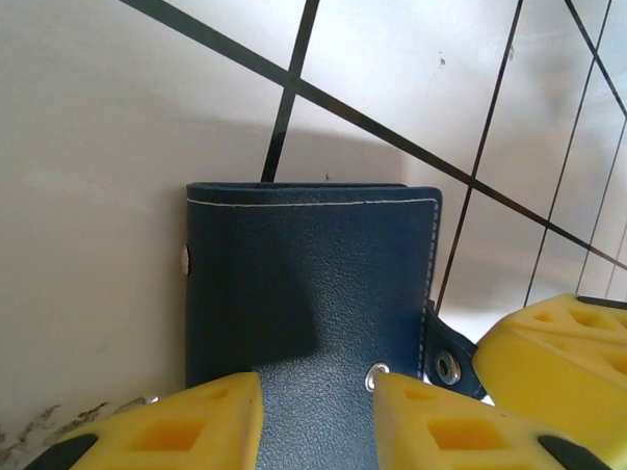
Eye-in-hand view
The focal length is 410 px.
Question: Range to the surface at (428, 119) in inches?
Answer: 5.6 inches

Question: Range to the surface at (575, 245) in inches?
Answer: 11.2 inches

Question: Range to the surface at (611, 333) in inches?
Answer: 4.2 inches

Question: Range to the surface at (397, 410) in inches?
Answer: 2.8 inches

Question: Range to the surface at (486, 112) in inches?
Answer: 6.5 inches

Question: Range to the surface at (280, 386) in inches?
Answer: 3.7 inches

